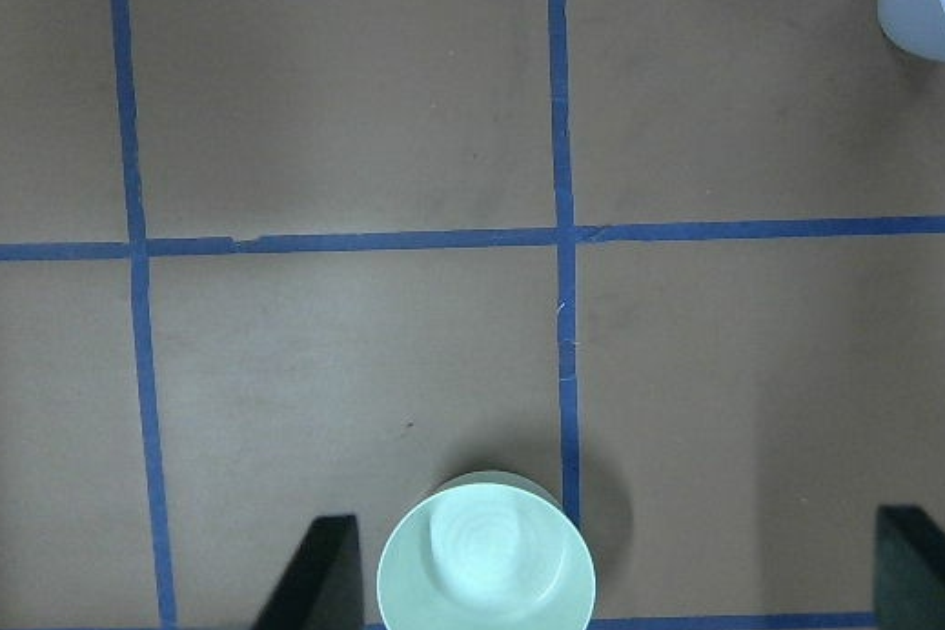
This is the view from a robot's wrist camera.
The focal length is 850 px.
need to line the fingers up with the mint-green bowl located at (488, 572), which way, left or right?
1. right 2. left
2
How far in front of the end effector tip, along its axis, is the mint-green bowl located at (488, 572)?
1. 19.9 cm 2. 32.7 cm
2
